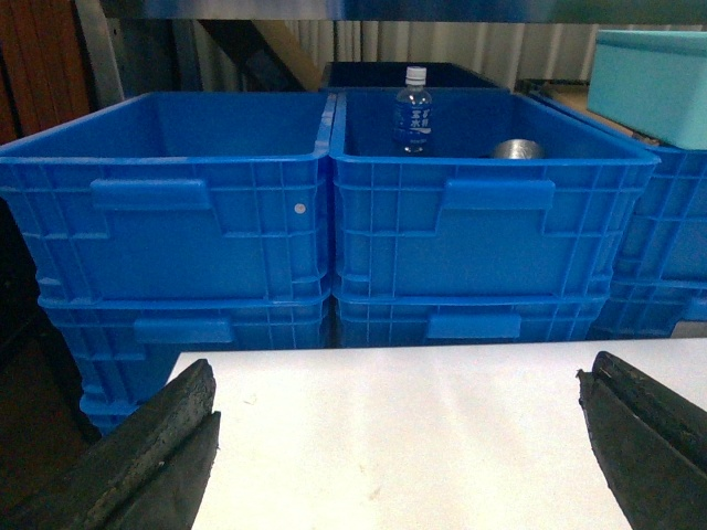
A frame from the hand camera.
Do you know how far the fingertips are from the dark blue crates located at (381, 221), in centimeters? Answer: 34.8 centimeters
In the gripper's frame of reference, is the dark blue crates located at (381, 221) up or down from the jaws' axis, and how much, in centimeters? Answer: 10.8 centimeters down
